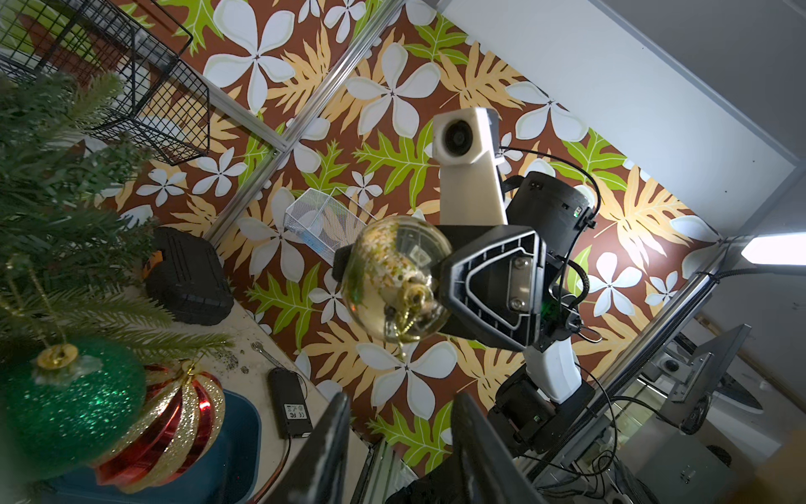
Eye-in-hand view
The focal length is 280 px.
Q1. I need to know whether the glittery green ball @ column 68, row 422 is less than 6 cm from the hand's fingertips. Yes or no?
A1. no

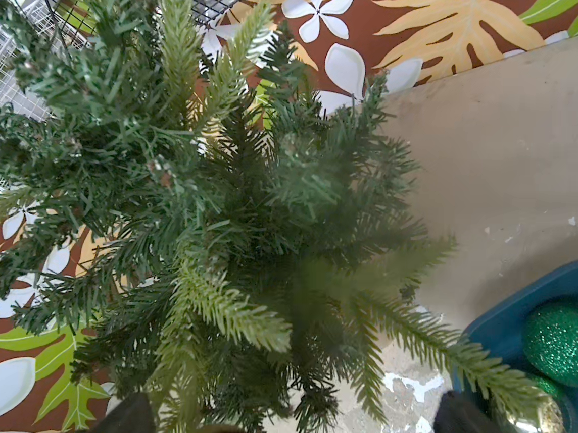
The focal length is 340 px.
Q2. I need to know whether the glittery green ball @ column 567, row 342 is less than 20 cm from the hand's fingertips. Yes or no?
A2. no

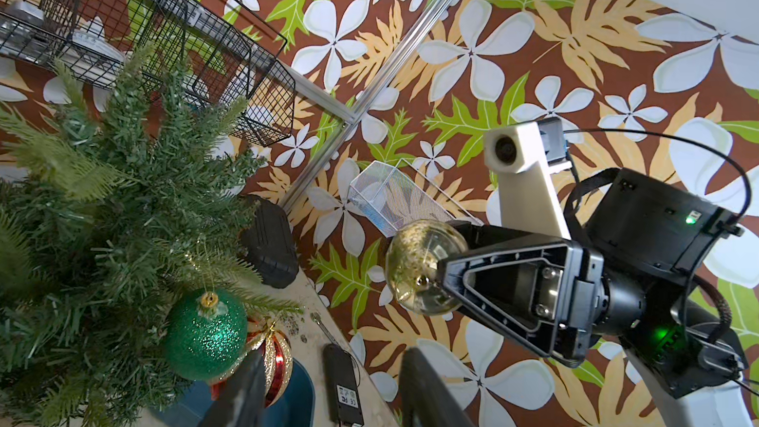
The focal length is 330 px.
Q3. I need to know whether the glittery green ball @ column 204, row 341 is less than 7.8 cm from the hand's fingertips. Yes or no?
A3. no

